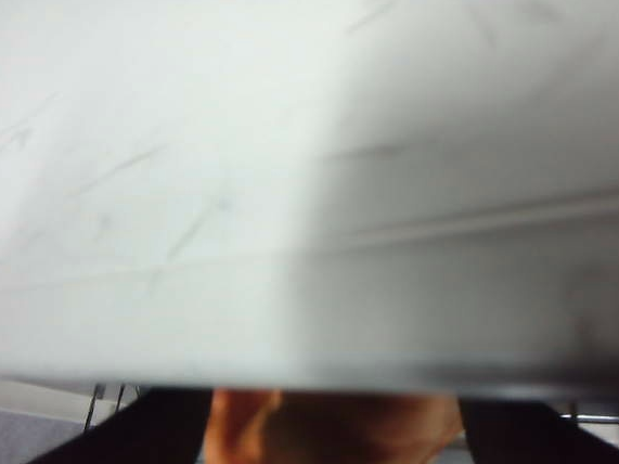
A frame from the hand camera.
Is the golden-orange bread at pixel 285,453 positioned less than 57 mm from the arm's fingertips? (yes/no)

Yes.

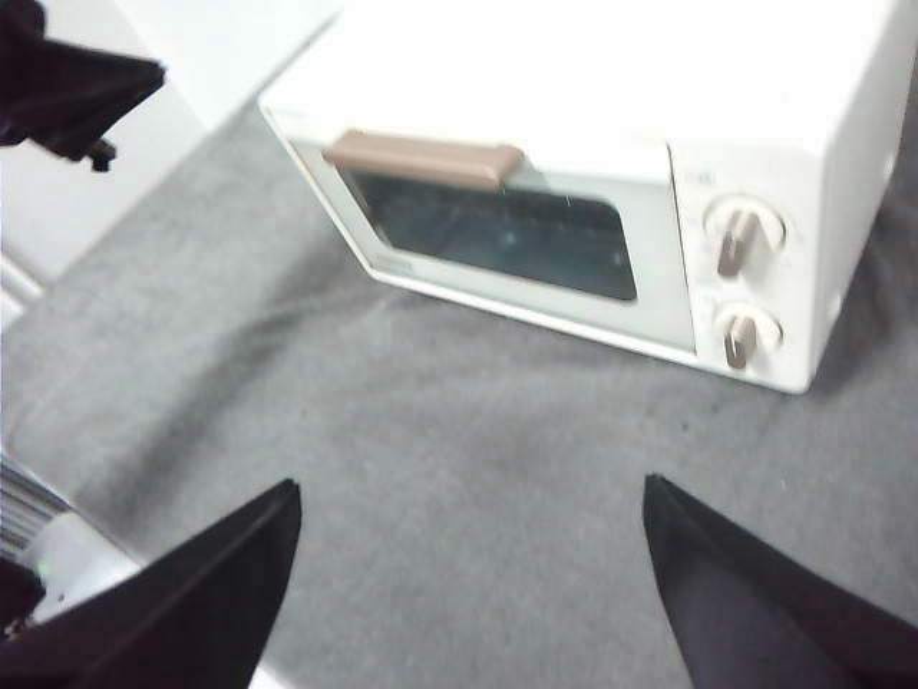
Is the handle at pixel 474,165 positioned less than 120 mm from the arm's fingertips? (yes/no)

No.

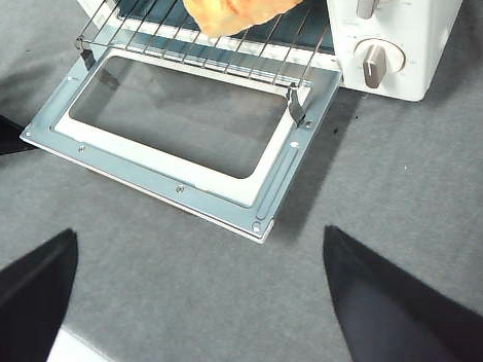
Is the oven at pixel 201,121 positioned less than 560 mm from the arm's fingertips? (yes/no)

Yes.

